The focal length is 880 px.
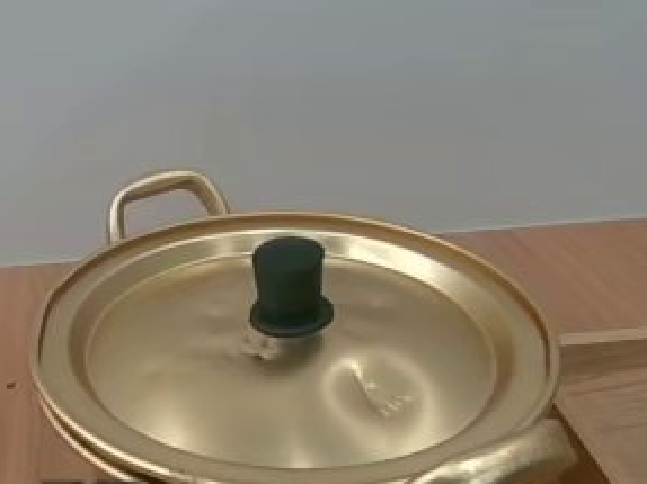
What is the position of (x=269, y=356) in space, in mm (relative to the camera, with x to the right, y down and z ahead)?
(-17, 36, 271)

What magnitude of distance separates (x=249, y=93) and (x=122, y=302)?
18.4 centimetres

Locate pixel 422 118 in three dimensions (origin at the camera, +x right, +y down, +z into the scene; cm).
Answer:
(5.1, -6.6, 49.0)

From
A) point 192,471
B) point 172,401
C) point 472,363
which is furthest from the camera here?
point 472,363

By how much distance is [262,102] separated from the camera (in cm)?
46.5

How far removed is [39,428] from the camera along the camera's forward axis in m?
0.349

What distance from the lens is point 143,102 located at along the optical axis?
0.450 m

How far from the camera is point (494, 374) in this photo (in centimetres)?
28.1

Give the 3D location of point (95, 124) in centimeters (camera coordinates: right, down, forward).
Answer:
(-11.8, -6.1, 44.8)

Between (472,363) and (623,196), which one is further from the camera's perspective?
(623,196)

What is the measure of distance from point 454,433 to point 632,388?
6.19 inches

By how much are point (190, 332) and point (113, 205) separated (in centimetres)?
8.6

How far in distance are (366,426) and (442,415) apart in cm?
2.4

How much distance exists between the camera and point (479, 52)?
1.576 ft

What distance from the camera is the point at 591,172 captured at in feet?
1.741

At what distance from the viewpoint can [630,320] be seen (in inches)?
17.52

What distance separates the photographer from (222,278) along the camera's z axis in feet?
1.061

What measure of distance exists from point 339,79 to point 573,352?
18.4 cm

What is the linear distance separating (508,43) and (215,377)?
11.45 inches

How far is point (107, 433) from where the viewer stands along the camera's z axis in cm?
23.7

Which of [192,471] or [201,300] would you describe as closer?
[192,471]

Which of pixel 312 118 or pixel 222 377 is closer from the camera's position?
pixel 222 377

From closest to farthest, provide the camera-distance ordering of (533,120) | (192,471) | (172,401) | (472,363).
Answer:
(192,471) → (172,401) → (472,363) → (533,120)
